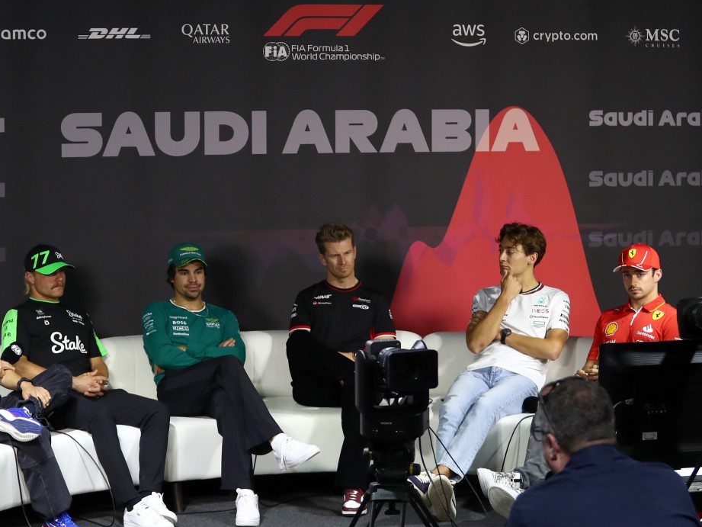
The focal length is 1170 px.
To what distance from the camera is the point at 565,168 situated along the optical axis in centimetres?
670

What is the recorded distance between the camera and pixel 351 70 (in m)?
6.53

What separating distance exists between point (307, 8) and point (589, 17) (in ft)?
5.32

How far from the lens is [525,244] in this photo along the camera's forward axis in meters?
5.59

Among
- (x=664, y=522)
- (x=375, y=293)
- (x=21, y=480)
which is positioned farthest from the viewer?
(x=375, y=293)

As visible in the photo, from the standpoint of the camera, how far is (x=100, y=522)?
510cm

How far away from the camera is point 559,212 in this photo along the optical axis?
6682mm

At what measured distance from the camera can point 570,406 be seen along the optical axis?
2372 millimetres

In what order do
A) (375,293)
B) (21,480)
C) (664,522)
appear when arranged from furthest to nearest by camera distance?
(375,293) > (21,480) > (664,522)

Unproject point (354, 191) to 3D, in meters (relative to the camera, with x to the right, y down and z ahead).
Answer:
(0.02, -0.40, 6.52)

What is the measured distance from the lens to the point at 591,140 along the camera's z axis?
6751mm

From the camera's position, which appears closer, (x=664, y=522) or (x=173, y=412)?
(x=664, y=522)

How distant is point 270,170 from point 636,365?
336 centimetres

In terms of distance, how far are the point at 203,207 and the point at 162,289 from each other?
0.50m

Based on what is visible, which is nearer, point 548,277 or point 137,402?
point 137,402

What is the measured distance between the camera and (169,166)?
635cm

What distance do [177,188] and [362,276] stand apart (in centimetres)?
112

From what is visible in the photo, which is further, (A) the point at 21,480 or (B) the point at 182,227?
(B) the point at 182,227

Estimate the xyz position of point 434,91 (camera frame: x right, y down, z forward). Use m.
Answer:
(0.46, -0.96, 6.61)

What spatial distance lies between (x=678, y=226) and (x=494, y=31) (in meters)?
1.54

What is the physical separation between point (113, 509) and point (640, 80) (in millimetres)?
3830

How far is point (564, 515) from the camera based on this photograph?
2178mm

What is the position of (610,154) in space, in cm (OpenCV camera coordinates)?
(148, -62, 676)
